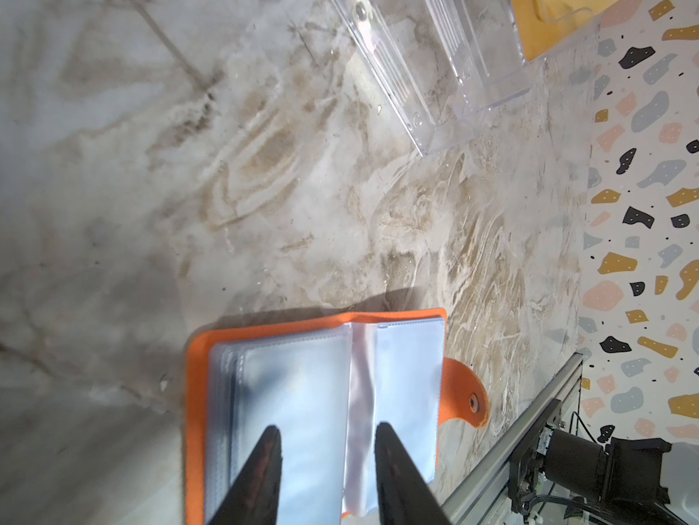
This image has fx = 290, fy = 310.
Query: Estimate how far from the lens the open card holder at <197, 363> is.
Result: Around 9.8cm.
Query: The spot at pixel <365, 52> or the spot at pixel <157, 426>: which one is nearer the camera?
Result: The spot at pixel <157, 426>.
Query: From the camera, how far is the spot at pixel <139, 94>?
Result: Around 8.6cm.
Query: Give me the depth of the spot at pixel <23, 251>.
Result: Around 6.9cm.
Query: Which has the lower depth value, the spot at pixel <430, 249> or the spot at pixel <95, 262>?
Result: The spot at pixel <95, 262>.
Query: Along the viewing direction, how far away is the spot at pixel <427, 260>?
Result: Around 20.3cm.
